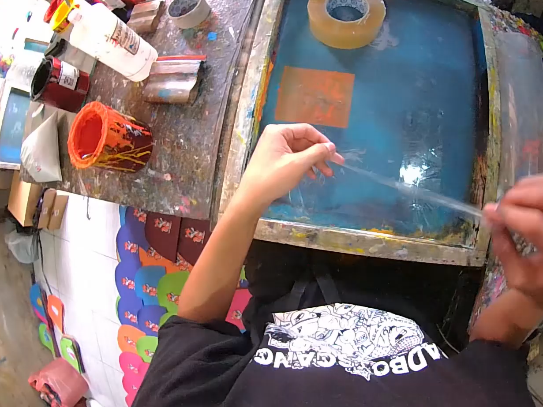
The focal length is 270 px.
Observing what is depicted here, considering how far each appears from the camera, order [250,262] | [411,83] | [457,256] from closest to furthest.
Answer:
1. [457,256]
2. [411,83]
3. [250,262]

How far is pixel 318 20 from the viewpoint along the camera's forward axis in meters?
0.39

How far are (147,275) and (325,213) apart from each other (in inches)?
41.26

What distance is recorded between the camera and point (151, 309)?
3.813 feet

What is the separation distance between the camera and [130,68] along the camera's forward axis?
1.407 ft

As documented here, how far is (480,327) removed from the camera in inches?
11.37

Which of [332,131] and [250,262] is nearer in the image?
[332,131]

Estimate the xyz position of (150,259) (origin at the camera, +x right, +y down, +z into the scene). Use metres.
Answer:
(-0.575, 0.257, 1.166)

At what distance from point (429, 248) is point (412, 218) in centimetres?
6.1

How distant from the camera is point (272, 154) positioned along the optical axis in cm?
29.9

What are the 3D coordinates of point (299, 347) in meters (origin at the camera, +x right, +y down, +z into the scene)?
(0.030, 0.174, 0.294)

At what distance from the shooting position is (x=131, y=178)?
0.50m

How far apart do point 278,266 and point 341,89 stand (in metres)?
0.33

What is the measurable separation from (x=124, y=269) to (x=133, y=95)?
986 mm

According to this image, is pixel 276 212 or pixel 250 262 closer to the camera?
pixel 276 212

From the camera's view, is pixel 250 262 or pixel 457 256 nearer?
pixel 457 256

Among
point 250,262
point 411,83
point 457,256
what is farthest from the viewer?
point 250,262

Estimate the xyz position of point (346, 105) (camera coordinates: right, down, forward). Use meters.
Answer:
(0.120, -0.163, 0.416)

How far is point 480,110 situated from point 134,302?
1.52 metres

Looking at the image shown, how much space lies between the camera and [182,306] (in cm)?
36.5

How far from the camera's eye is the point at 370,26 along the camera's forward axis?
36.7 cm

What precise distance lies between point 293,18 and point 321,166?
31.4 centimetres

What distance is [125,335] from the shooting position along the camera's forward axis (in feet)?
3.96
